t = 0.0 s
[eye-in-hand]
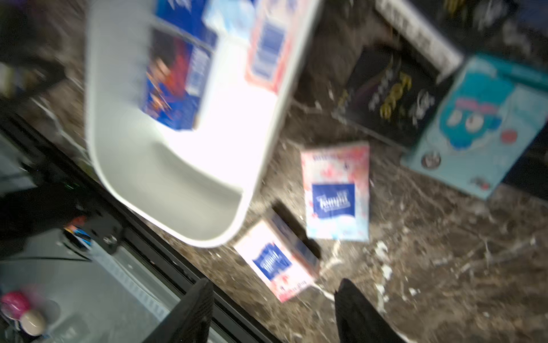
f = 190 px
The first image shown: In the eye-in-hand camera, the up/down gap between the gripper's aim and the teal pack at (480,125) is 2.4 inches up.
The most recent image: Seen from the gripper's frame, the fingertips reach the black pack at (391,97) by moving 3.4 inches right, 2.9 inches up and 3.4 inches forward.
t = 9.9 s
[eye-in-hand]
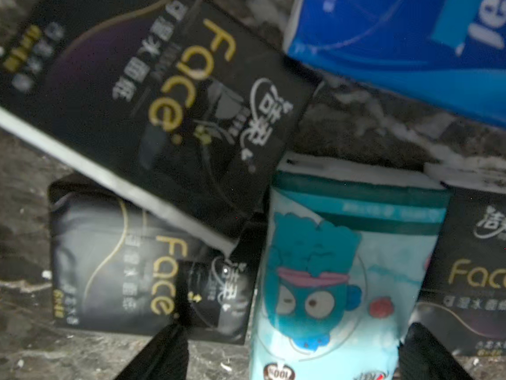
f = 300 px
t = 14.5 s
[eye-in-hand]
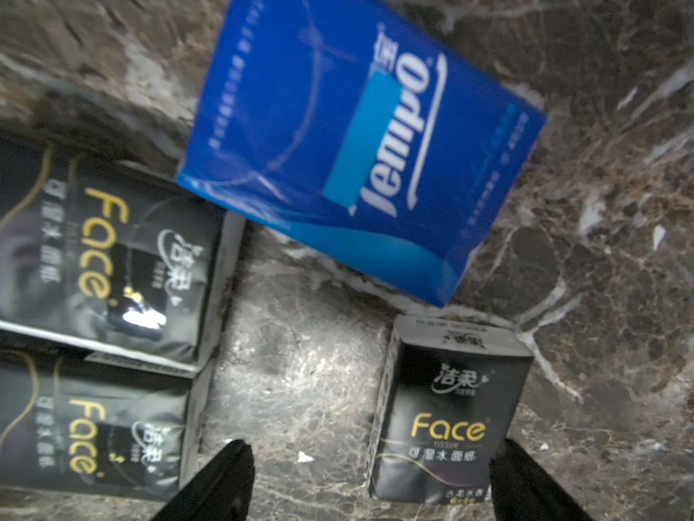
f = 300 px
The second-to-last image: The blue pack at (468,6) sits 3.8 inches from the gripper's fingertips.
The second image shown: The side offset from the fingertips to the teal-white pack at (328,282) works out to 0.4 inches right.
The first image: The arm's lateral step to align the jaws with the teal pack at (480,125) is 5.2 inches right.
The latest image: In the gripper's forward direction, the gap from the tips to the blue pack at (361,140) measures 0.5 inches.
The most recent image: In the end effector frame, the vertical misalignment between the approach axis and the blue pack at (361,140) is 3.3 inches up.
